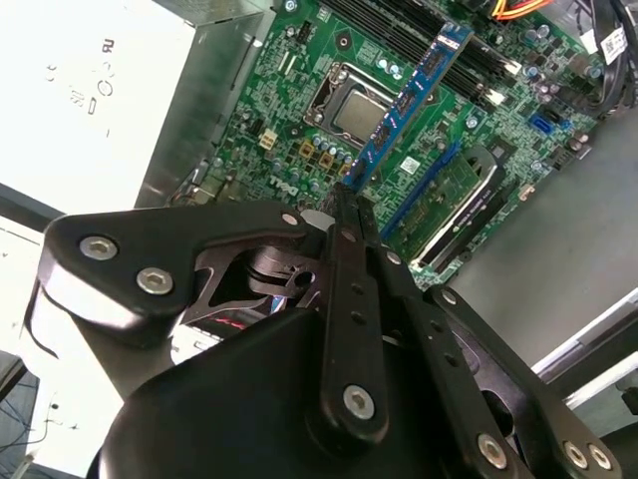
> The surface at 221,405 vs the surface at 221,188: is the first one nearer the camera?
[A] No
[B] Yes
B
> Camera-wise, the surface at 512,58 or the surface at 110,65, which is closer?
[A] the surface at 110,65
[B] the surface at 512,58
A
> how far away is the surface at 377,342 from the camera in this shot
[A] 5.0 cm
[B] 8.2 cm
B
